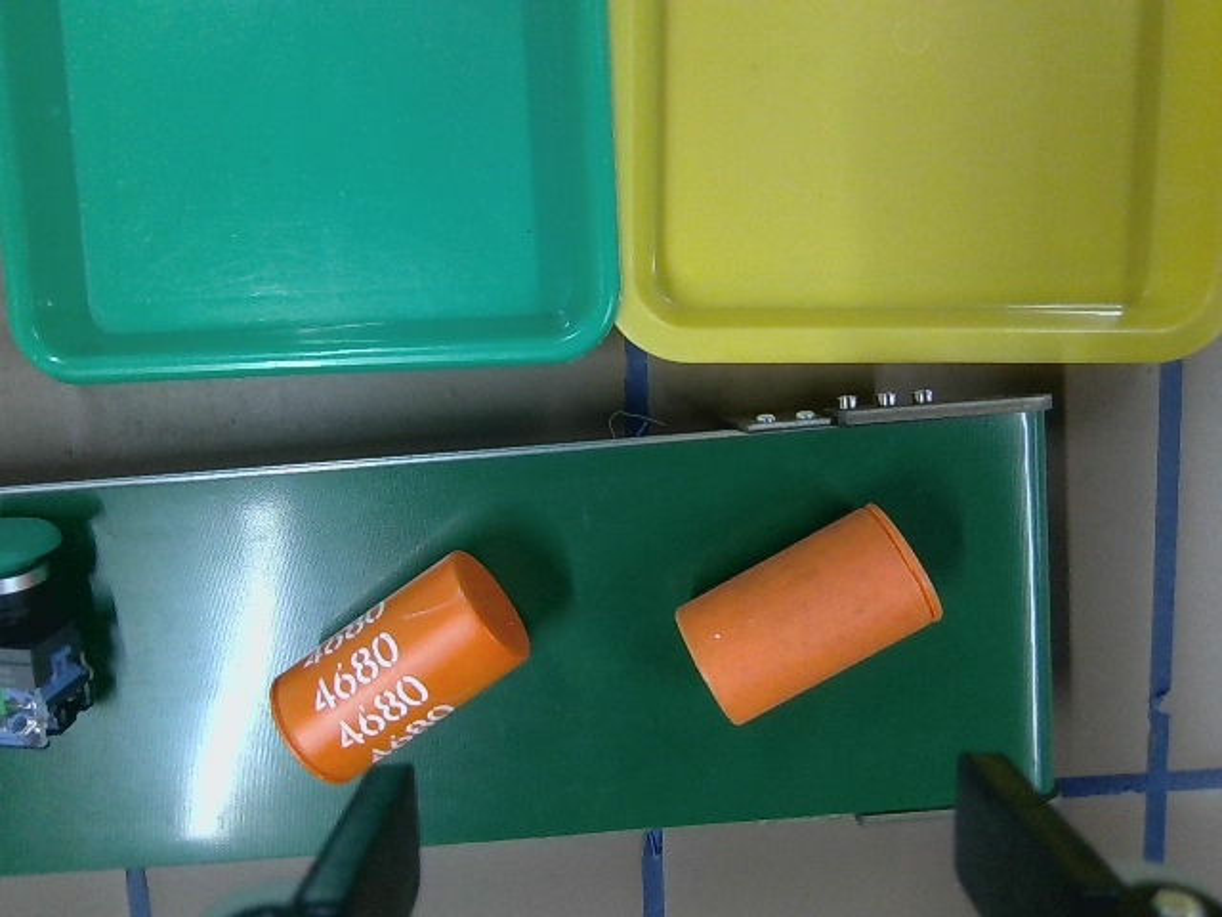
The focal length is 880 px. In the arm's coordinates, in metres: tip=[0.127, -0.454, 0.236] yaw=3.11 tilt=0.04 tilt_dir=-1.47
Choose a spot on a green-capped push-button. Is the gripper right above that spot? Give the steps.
Green-capped push-button: at (27, 539)
Going straight down, the gripper lands at: (651, 587)
Offset right in the image ~ -0.231 m
Offset up in the image ~ 0.023 m
Image right, in the arm's axes = (cos(yaw), sin(yaw)) = (cos(3.11), sin(3.11)) = (-1.000, 0.032)
Image up, in the arm's axes = (-sin(yaw), cos(yaw)) = (-0.032, -1.000)
Move = offset right * image right + offset up * image up = -0.231 * (-1.000, 0.032) + 0.023 * (-0.032, -1.000) = (0.230, -0.030) m
New position = tip + move = (0.127, -0.454) + (0.230, -0.030) = (0.357, -0.484) m
Distance to move = sqrt(0.230**2 + (-0.030)**2) = 0.232 m
Lined up (within 0.02 m)? 0.232 >= 0.02, so no
